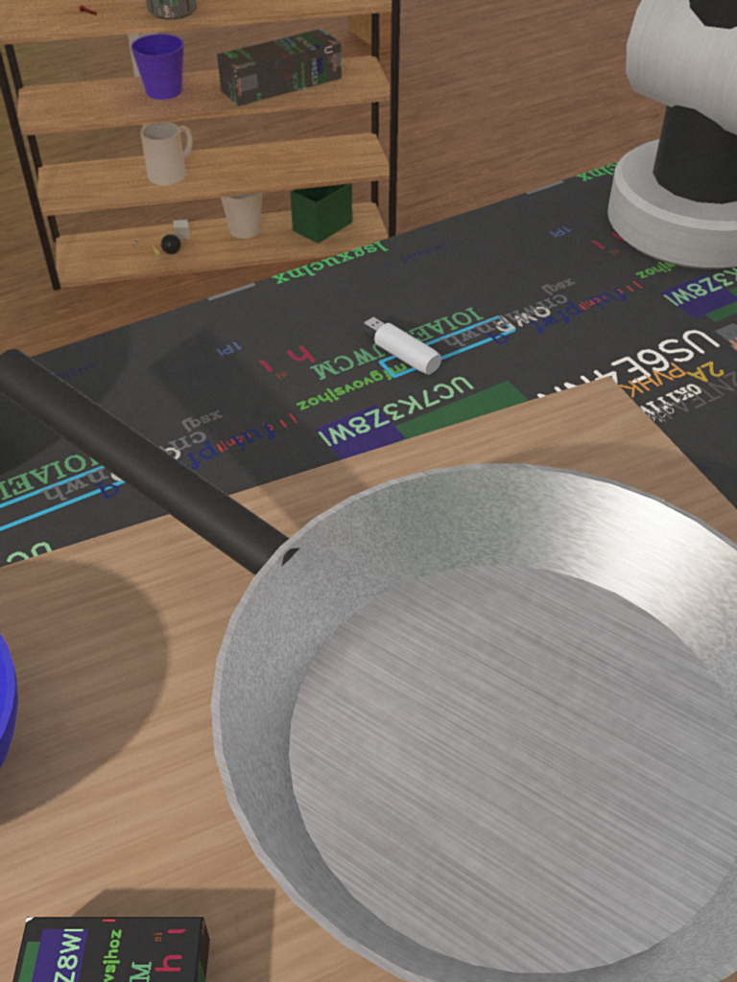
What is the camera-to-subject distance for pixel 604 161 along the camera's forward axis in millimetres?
2358

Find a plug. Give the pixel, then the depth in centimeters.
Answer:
(403, 345), 60.2 centimeters

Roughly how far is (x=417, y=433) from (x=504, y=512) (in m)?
0.095

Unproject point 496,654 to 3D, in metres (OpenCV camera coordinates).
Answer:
(0.056, 0.072, 0.462)

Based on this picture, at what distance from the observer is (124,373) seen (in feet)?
1.979

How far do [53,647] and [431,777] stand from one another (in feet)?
0.584

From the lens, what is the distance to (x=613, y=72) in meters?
2.669

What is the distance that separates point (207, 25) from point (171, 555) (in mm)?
1473

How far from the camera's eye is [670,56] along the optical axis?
0.613 m

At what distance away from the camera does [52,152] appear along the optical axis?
2389 millimetres

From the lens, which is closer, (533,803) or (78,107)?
(533,803)

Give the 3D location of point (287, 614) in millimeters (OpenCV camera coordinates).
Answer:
(-35, 53, 450)

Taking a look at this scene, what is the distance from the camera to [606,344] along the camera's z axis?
0.621 m

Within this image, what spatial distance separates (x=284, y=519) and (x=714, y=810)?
0.237m

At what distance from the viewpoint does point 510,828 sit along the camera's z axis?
40.6 centimetres

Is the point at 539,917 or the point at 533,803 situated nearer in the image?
the point at 539,917

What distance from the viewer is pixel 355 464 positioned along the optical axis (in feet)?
1.806

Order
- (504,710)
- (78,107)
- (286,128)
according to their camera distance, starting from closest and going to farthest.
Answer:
(504,710), (78,107), (286,128)
